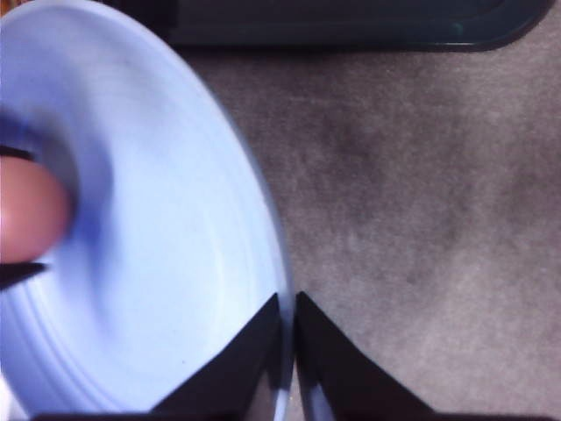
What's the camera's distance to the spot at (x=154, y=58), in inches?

5.0 in

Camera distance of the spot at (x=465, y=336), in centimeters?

16.6 cm

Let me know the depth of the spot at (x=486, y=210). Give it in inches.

6.3 in

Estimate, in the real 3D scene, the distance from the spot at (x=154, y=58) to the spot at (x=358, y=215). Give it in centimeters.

11.1 cm

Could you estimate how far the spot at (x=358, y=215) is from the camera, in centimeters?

19.0 cm

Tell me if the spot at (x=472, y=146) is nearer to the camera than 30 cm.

yes

